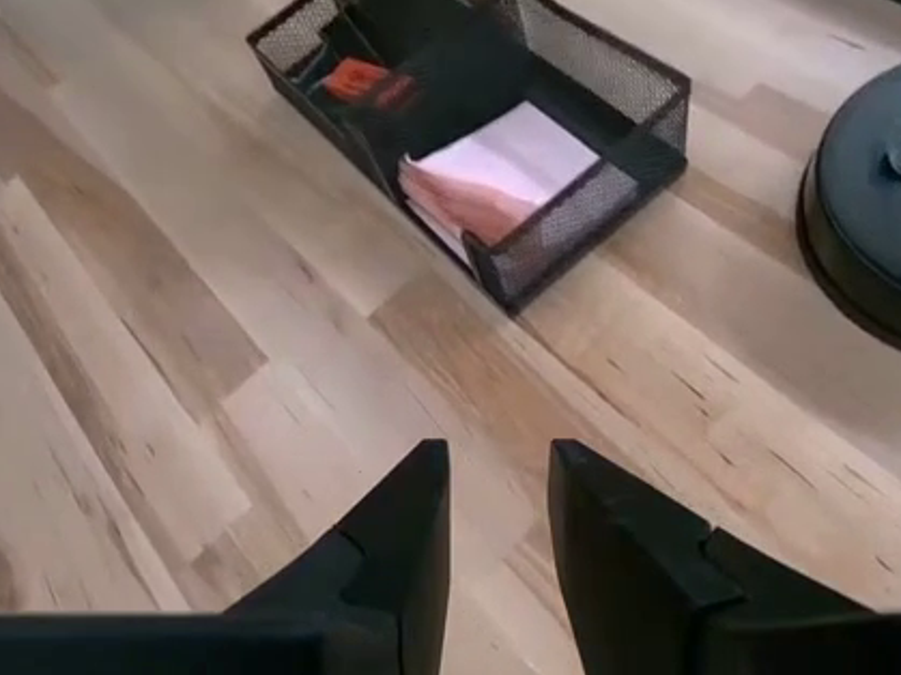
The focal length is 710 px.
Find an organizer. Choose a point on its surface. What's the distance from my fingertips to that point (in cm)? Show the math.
Where the fingertips would meet: pixel (513, 468), depth ≈ 10.9 cm
Organizer: pixel (499, 52), depth ≈ 33.4 cm
Ahead = object depth - fingertip depth = 33.4 - 10.9 = 22.5 cm
Right of the fingertips ≈ 1.5 cm
Down from the fingertips ≈ -16.0 cm
Straight-line distance = √(ahead² + right² + down²) = √(22.5² + 1.5² + (-16.0)²) = 27.6 cm
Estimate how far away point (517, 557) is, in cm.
25.8
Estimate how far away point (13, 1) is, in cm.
51.0
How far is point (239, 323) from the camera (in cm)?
33.4
